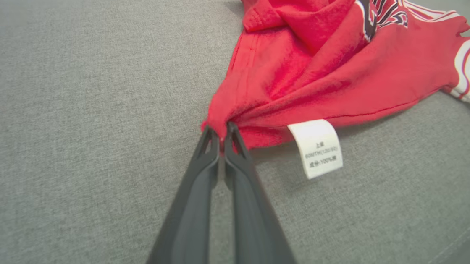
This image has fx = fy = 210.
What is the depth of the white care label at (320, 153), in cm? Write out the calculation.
True span ≈ 3.0 cm
Edges: (309, 121), (327, 172)
Apparent span = √((327 - 309)² + (172 - 121)²) = 54 px
Distance = focal length × true span / apparent span = 210 × 3.0 / 54 = 11.7 cm
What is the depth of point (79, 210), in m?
0.116
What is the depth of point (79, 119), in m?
0.146
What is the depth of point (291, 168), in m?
0.141
